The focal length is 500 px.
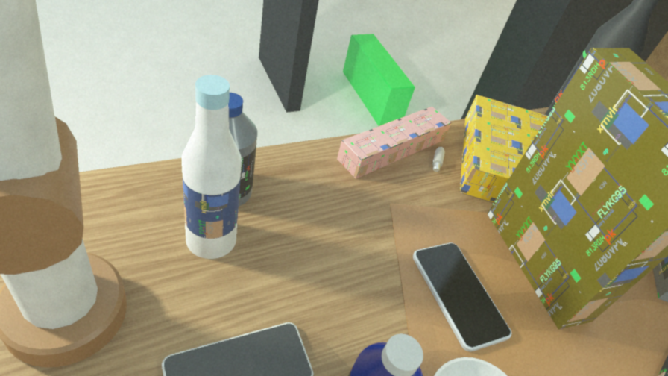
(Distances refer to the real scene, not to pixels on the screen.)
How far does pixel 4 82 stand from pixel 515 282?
1.944ft

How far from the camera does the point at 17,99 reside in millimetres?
298

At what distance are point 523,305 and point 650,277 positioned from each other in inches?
8.70

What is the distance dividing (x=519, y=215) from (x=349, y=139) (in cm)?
25.7

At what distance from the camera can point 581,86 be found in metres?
0.547

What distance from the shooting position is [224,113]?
46.3 cm

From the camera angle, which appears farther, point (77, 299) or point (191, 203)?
point (191, 203)

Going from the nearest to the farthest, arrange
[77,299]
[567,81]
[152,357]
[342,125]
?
[77,299], [152,357], [567,81], [342,125]

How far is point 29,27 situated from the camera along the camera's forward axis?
283 mm

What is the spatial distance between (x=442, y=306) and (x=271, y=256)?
217 millimetres

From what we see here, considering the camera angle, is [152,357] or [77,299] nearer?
[77,299]

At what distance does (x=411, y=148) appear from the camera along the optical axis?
2.548 feet

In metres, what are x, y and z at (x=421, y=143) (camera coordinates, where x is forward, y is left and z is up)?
(0.787, -0.138, 0.070)

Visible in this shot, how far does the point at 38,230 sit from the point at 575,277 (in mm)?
546

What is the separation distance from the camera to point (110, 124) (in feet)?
6.100

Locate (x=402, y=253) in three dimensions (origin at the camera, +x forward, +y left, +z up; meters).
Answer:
(0.651, -0.090, -0.085)

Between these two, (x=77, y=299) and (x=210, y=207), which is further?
(x=210, y=207)

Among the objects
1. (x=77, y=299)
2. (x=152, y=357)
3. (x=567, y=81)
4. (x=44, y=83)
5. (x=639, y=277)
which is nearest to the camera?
(x=44, y=83)

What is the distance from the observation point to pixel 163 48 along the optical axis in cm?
224.4

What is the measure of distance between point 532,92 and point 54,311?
5.717 feet

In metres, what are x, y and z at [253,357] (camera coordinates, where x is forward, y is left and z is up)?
(0.514, 0.084, -0.175)

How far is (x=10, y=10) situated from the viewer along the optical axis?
264mm

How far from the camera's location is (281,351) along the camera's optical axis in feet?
1.721
